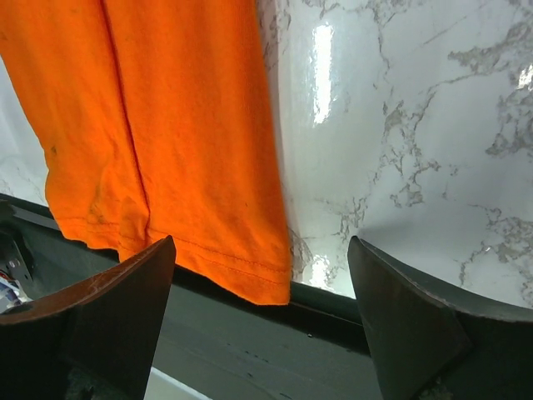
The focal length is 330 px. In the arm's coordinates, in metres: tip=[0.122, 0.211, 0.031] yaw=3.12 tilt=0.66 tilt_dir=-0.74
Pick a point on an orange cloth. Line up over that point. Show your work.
Orange cloth: pixel (143, 93)
Spot straight below the gripper: (277, 230)
Gap right in the image ≈ -0.079 m
Gap up in the image ≈ 0.060 m
Image right, in the arm's axes = (cos(yaw), sin(yaw)) = (cos(3.12), sin(3.12)) = (-1.000, 0.022)
Image up, in the arm's axes = (-sin(yaw), cos(yaw)) = (-0.022, -1.000)
Move = gap right × image right + gap up × image up = -0.079 × (-1.000, 0.022) + 0.060 × (-0.022, -1.000) = (0.078, -0.062) m
Goal = tip + move = (0.122, 0.211) + (0.078, -0.062) = (0.200, 0.149) m
Distance to move = √(0.078² + (-0.062)²) = 0.100 m
Lined up before the move (within 0.02 m)? 0.100 ≥ 0.02, so no
